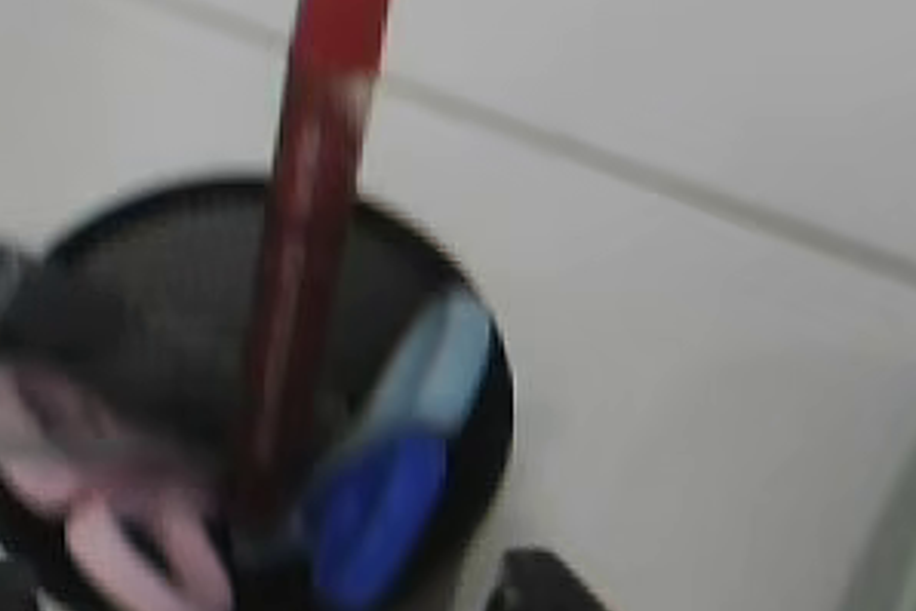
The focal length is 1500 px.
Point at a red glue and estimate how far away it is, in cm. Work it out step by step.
Position in the image: (311, 188)
Edges: (273, 185), (354, 199)
Size in pixels = √((354 - 273)² + (199 - 185)²) = 82 px
Physical size ≈ 1.1 cm
Distance from the camera = focal length · physical size / size in pixels = 1500 · 1.1 / 82 = 20.1 cm
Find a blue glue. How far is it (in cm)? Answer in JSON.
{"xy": [379, 477], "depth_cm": 20.7}
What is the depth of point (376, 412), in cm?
21.9
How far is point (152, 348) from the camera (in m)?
0.23
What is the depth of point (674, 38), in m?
0.38
